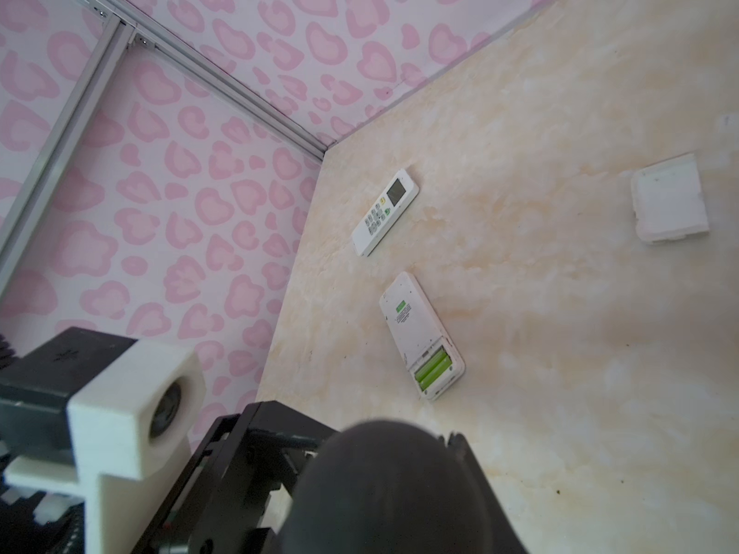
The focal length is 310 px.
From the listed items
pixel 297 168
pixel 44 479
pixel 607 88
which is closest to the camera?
pixel 44 479

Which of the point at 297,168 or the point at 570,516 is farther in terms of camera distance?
the point at 297,168

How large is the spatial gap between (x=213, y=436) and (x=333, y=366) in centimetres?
29.5

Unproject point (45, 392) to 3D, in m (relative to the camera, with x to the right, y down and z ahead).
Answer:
(-0.085, 0.028, 0.088)

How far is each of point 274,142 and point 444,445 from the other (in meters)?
0.795

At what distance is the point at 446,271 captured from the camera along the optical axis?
348 millimetres

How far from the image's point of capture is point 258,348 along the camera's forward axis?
72.1 centimetres

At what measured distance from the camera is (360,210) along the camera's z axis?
54.1cm

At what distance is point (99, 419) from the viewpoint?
0.089 meters

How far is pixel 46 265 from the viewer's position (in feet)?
1.732

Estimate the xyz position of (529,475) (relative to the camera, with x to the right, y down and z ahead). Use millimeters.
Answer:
(120, 140, 223)

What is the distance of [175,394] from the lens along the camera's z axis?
11.0 cm

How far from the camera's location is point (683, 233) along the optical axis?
0.624ft

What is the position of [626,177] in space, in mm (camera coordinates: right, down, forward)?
(205, -74, 232)

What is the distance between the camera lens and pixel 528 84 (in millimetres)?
336

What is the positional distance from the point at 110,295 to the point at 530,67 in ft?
2.357

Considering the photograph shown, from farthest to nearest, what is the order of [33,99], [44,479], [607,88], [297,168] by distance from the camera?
[297,168]
[33,99]
[607,88]
[44,479]

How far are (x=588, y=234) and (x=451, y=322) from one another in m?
0.145

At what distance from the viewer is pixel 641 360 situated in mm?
193

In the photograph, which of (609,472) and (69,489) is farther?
(609,472)

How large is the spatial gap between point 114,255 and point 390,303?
0.511 m

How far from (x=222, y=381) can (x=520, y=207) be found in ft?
2.132

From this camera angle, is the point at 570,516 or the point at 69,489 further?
the point at 570,516
